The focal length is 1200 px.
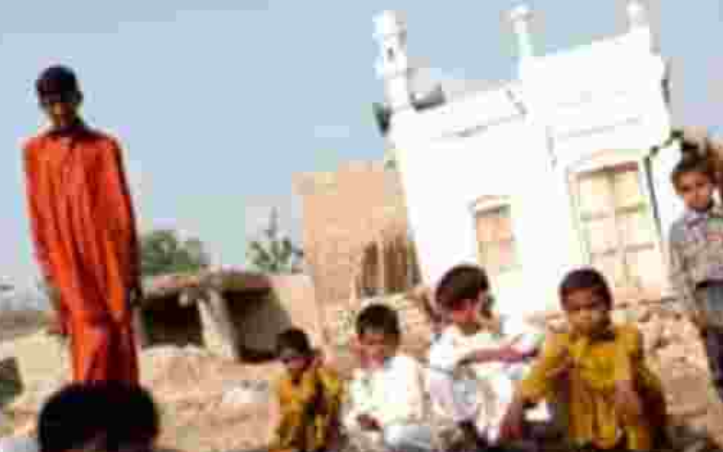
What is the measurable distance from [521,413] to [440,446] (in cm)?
68

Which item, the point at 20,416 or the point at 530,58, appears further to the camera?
the point at 530,58

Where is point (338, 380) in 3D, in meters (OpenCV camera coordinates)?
(-0.12, 0.82, 6.36)

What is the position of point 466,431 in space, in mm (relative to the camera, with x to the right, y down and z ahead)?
(472, 922, 5406)

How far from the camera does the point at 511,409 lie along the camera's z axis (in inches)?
183

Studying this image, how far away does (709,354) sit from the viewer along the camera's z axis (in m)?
6.26

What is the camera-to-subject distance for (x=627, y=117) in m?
14.2

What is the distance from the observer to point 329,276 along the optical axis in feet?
63.8

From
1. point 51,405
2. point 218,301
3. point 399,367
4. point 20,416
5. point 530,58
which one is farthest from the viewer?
point 218,301

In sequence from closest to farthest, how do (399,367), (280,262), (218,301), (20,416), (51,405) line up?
(51,405)
(399,367)
(20,416)
(218,301)
(280,262)

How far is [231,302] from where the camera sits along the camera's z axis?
20.2 metres

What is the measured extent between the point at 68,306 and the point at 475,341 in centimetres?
203

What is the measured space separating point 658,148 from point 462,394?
356 inches

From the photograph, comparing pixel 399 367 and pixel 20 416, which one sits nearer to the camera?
pixel 399 367

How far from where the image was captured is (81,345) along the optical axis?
591cm

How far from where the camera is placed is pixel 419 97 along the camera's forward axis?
49.5ft

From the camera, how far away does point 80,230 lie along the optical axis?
5.95 metres

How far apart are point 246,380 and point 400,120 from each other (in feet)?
14.5

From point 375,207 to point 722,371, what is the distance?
13.5 meters

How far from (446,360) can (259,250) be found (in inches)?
1201

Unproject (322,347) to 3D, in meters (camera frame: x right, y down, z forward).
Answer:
(-0.49, 1.52, 15.00)

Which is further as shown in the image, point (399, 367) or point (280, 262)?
point (280, 262)

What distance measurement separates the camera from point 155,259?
4501 cm
